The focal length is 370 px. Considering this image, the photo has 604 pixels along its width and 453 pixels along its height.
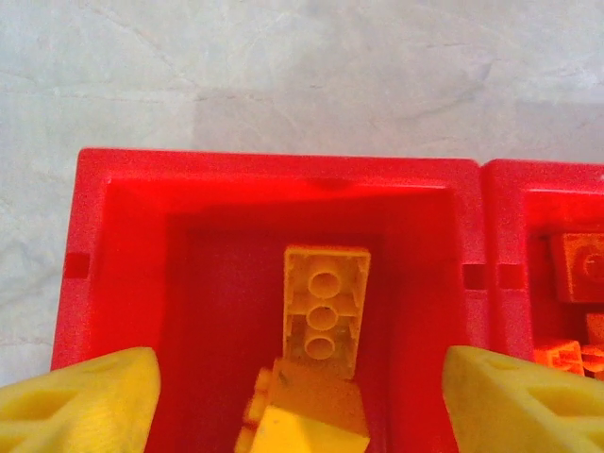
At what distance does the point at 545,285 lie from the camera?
175 mm

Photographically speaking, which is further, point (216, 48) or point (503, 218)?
point (216, 48)

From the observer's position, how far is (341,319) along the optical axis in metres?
0.15

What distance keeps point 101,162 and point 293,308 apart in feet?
0.28

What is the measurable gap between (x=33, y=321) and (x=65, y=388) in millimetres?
135

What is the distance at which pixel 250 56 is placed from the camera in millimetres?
198

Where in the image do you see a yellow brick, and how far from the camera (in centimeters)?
(326, 312), 14.8 centimeters

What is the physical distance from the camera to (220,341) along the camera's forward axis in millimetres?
171

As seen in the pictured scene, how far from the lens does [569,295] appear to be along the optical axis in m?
0.17

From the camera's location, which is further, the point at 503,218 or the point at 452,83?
the point at 452,83

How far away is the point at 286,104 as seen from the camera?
194mm

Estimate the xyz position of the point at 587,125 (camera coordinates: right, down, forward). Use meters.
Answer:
(0.154, -0.054, 0.194)

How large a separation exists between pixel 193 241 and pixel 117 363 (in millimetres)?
97

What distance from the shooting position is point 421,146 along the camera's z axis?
0.627 ft

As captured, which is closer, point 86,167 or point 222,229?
point 86,167

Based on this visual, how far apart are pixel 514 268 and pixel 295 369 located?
8.7 cm

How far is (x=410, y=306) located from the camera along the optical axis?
0.462ft

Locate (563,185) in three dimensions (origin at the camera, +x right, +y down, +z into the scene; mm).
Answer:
(78, -12, 106)
